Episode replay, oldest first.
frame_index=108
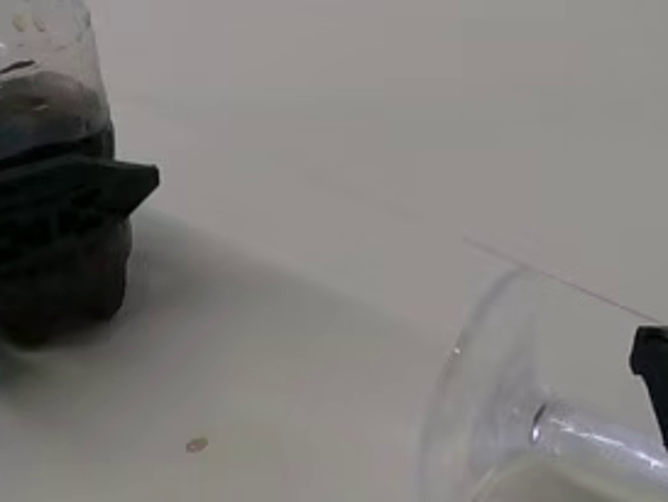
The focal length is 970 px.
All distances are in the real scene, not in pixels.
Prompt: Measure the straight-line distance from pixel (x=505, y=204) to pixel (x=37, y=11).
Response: 187 mm or so.

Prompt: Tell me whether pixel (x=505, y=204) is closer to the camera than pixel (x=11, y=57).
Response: Nope

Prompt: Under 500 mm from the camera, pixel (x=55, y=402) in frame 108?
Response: Yep

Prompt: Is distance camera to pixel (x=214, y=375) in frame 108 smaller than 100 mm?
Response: Nope

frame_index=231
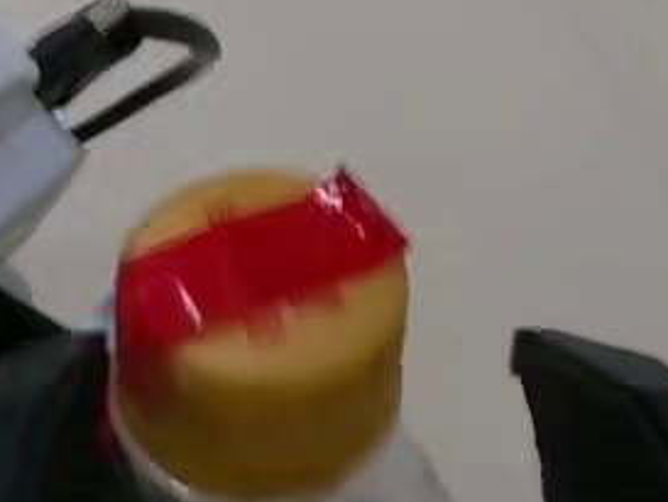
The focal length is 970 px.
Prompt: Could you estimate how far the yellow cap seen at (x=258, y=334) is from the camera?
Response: 91 mm from the camera.

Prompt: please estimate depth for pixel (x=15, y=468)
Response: Roughly 70 mm.

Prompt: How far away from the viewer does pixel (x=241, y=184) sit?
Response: The camera is 102 mm from pixel (x=241, y=184).

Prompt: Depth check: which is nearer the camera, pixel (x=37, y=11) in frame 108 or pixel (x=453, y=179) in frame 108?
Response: It's pixel (x=37, y=11) in frame 108.

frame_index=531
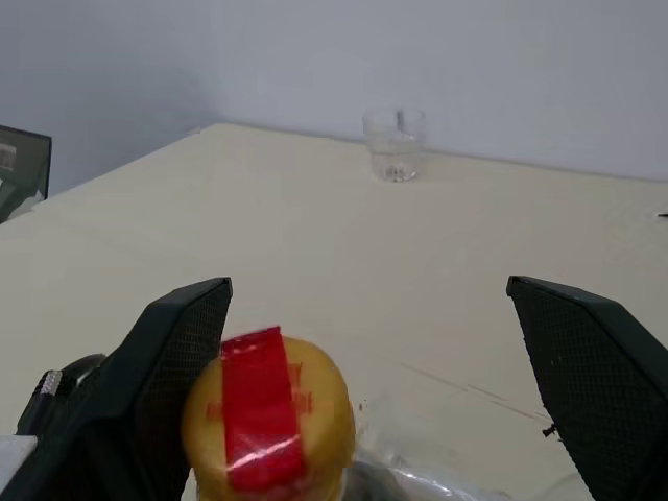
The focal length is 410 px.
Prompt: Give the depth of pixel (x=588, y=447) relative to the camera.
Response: Maybe 72 mm.

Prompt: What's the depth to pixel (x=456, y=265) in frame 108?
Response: Depth: 344 mm.

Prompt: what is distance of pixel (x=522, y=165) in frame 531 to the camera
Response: 557 mm.

